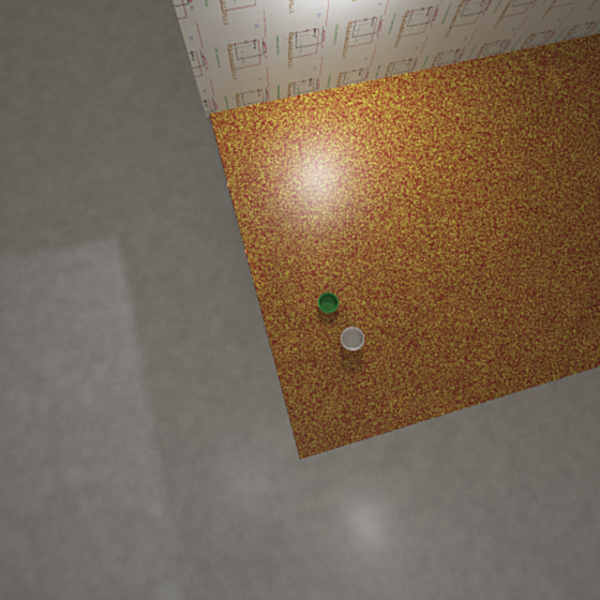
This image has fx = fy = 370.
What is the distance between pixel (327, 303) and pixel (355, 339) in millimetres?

115mm

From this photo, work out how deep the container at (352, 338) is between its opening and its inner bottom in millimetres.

29mm

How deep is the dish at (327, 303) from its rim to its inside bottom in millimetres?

13mm

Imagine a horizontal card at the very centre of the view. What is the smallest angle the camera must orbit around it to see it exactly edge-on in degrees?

77 deg

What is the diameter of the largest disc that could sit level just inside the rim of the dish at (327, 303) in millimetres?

47mm

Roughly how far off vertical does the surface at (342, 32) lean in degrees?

0 deg

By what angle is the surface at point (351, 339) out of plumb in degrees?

89 deg

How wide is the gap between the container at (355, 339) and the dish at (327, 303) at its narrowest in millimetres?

54mm

